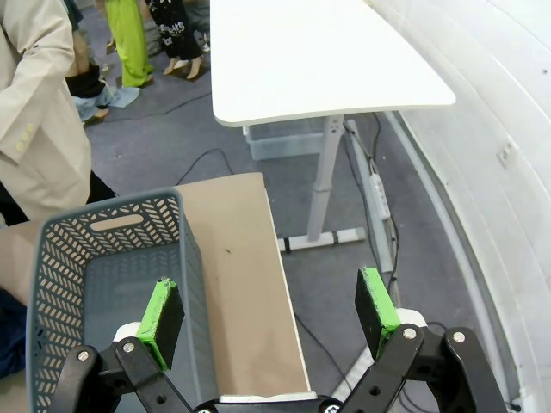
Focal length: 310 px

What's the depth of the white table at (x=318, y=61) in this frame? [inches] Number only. 28.1
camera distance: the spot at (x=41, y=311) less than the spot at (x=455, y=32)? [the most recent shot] yes
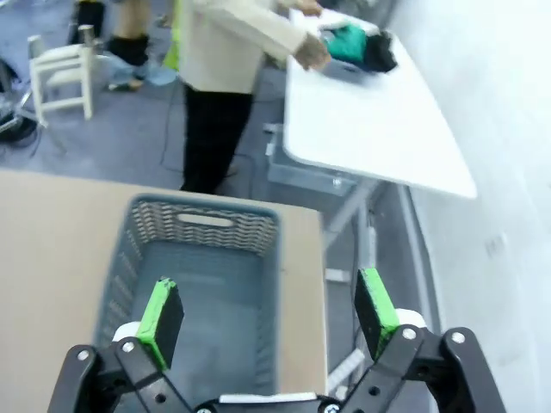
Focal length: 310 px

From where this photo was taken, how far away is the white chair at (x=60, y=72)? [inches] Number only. 67.7
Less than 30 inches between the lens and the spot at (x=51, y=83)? no
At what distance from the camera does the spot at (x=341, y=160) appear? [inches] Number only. 28.6
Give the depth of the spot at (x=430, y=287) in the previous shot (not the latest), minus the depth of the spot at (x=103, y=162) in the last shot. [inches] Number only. -13.0
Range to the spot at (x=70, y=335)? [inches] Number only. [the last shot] 15.5
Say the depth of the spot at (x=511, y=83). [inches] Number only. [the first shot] 33.5
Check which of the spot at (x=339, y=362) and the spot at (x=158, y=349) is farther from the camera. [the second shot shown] spot at (x=339, y=362)
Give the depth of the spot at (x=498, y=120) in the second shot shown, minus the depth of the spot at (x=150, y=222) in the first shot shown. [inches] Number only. 30.6
